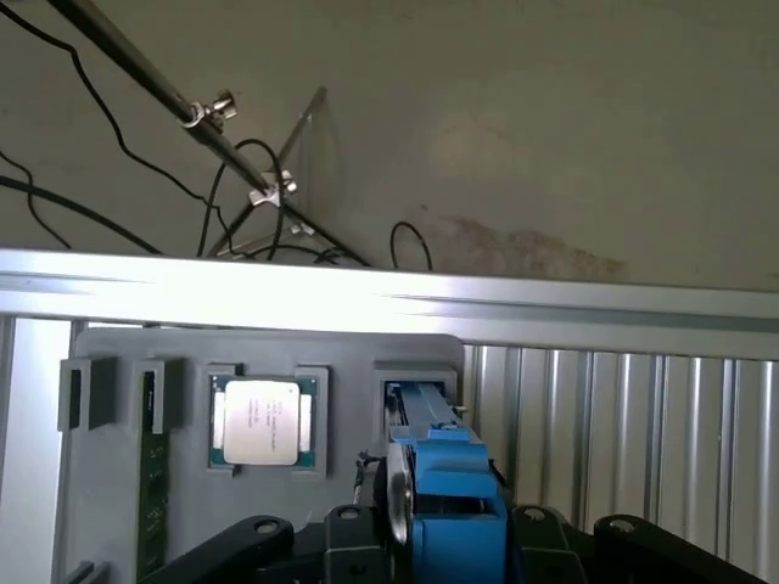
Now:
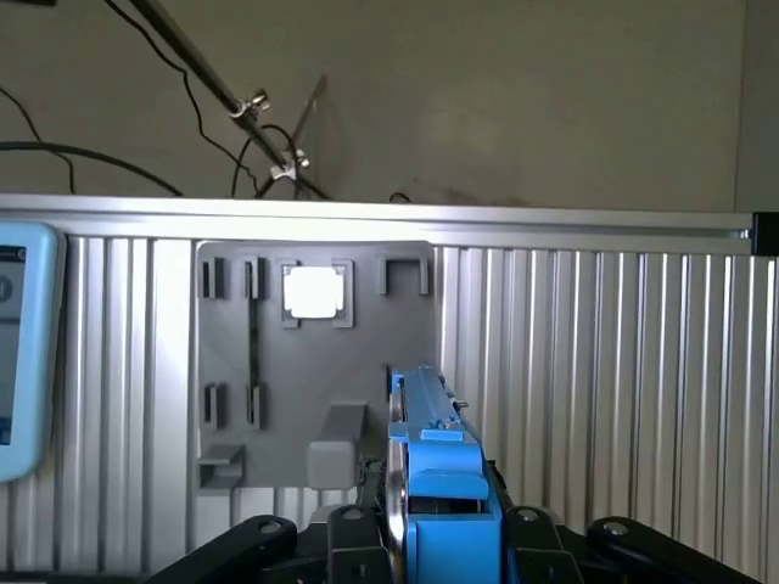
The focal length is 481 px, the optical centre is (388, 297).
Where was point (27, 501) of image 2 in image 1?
out of view
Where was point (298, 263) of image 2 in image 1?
[239, 371]
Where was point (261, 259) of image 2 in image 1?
[174, 363]
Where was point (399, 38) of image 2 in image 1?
[410, 50]
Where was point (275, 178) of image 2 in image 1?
[255, 204]
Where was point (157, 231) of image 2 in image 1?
[19, 305]
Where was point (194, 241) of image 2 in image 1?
[77, 322]
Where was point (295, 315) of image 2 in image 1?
[229, 460]
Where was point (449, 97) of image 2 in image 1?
[464, 118]
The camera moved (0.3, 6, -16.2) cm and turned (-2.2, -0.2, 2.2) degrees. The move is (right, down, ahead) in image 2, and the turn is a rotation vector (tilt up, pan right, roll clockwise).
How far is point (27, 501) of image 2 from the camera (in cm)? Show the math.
In image 1: out of view, so can't triangulate
Depth by eye ≈ 42.1 cm
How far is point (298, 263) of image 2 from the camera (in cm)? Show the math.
In image 1: (239, 371)
Lens distortion: small
Corrected for the turn = (239, 371) rotated by (2.2, 0.2, -2.2) degrees = (244, 358)
Shift in y = 358 - 263 = 95 px
Pixels from centre = 358 - 297 = 61 px
Depth = (focal length · move down - pixels from centre · move ahead) / shift = (481 · 6 - 61 · (-16.2)) / 95 = (2886 - (-988.2)) / 95 = 3874.2 / 95 = 40.8 cm
